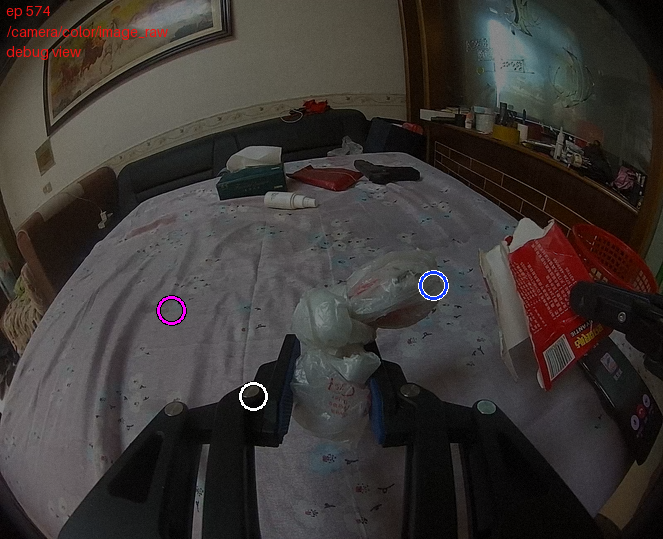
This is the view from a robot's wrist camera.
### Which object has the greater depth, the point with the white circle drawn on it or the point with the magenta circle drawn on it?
The point with the magenta circle drawn on it.

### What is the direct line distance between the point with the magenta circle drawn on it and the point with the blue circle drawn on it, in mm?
272 mm.

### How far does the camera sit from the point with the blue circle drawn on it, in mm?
92 mm.

